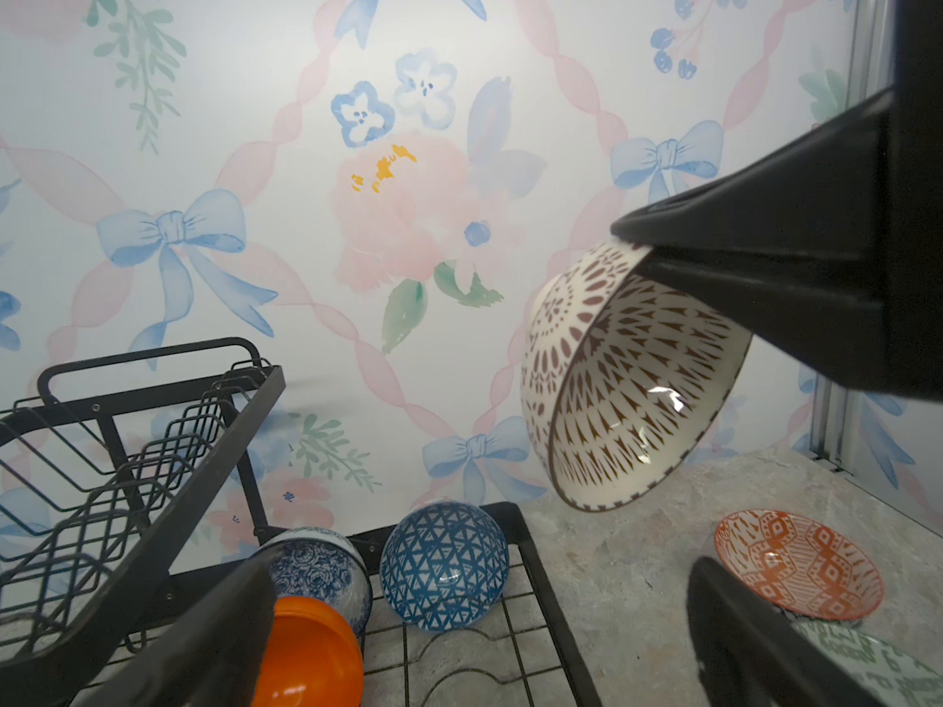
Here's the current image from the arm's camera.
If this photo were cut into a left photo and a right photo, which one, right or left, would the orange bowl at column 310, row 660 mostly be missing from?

Right

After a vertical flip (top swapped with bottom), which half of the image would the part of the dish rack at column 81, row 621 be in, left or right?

Left

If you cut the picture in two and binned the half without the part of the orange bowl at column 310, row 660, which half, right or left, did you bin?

Right

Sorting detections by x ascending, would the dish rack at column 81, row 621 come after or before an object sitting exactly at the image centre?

Before

